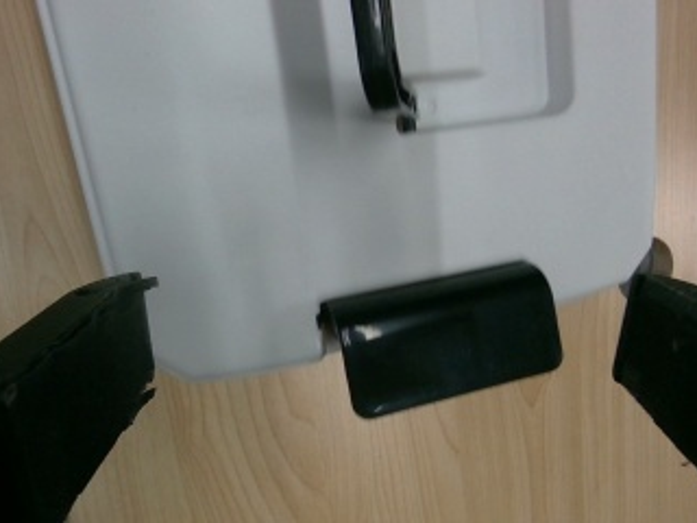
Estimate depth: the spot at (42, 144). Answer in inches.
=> 9.4
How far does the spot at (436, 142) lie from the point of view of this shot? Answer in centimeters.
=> 13.7
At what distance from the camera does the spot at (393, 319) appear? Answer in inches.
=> 5.2
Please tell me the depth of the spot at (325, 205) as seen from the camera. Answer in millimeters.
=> 132
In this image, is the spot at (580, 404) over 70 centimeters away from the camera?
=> no
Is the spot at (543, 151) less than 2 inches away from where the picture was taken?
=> no
